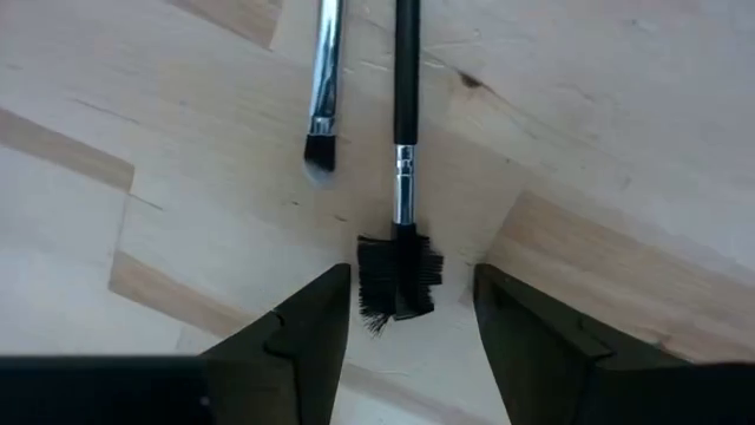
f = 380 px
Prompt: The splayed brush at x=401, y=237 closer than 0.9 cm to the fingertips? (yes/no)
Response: no

